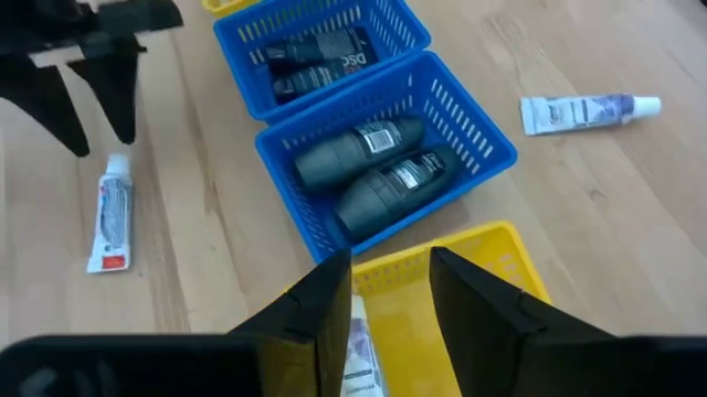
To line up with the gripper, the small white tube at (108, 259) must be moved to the right in this image.
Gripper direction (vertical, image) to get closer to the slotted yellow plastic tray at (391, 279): down.
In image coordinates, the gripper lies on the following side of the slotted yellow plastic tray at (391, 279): left.
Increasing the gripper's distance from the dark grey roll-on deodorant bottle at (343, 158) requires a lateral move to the right.
